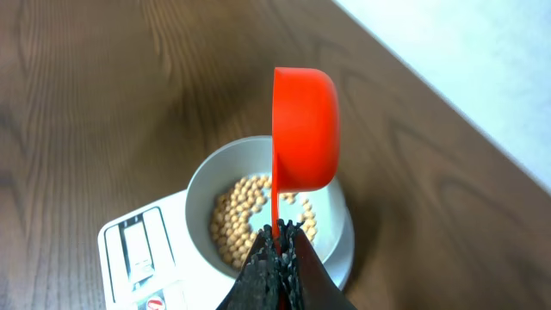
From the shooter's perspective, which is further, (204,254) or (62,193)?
(62,193)

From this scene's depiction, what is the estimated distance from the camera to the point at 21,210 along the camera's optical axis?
286 millimetres

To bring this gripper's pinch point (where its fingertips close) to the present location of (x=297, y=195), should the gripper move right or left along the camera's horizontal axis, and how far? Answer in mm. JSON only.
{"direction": "right", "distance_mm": 23}

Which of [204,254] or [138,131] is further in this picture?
[138,131]

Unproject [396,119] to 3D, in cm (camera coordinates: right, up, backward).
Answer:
(16.8, 4.7, -37.9)

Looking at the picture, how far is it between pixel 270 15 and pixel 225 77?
7.32 inches

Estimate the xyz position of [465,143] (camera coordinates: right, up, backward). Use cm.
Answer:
(25.0, 1.3, -36.0)

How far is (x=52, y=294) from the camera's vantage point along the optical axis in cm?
24.4

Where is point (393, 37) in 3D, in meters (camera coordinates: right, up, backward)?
(0.197, 0.190, -0.454)

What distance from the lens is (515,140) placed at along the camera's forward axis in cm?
33.7

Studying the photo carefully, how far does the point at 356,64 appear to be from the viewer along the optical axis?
44.3cm

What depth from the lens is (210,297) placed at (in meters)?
0.23

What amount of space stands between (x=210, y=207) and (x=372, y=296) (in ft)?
0.55

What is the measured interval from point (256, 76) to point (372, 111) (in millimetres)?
174

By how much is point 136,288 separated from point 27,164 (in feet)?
0.70

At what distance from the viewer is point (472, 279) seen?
26.5 centimetres

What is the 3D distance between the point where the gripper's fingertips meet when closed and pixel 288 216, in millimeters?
156

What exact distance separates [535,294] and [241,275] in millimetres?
331

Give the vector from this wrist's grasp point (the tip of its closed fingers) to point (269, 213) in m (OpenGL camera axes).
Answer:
(-0.003, -0.019, -0.155)

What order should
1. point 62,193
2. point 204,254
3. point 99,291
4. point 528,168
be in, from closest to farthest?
1. point 204,254
2. point 99,291
3. point 62,193
4. point 528,168

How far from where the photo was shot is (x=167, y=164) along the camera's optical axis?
324 millimetres

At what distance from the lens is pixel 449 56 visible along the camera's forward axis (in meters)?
0.38

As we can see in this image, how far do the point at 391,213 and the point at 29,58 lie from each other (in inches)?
21.65

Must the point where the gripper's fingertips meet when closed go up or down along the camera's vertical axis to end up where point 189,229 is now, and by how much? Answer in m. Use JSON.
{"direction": "down", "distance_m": 0.019}

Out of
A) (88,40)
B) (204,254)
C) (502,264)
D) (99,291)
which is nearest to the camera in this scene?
(204,254)

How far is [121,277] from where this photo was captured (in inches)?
9.41
